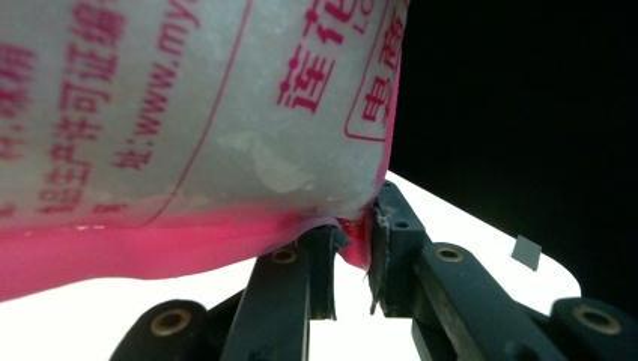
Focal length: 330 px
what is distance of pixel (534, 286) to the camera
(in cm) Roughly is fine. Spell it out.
twenty-four centimetres
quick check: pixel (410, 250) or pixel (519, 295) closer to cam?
pixel (410, 250)
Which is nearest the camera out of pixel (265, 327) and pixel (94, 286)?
pixel (265, 327)
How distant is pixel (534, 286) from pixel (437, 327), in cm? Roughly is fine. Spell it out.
twenty-two centimetres
